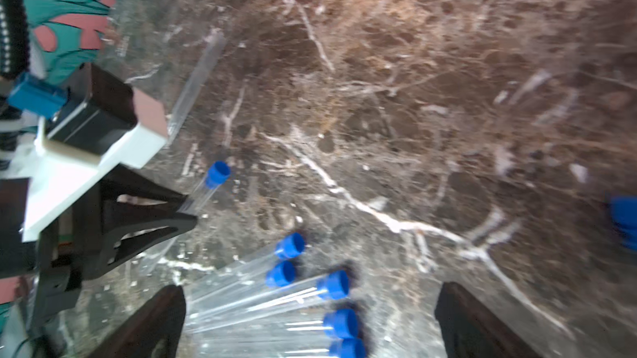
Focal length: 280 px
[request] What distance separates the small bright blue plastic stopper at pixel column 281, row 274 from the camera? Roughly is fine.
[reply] roughly 202 millimetres
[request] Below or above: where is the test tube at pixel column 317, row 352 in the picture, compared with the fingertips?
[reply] below
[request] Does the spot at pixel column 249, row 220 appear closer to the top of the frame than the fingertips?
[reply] yes
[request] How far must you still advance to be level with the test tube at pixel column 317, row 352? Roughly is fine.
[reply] roughly 46 millimetres
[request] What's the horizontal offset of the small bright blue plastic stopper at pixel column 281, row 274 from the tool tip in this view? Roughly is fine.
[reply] left by 19 millimetres
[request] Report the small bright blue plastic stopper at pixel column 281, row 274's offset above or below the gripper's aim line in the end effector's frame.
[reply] down by 84 millimetres
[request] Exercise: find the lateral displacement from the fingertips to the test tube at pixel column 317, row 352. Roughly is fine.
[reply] right by 6 millimetres
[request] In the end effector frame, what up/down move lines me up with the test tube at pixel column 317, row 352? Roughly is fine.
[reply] down by 119 millimetres
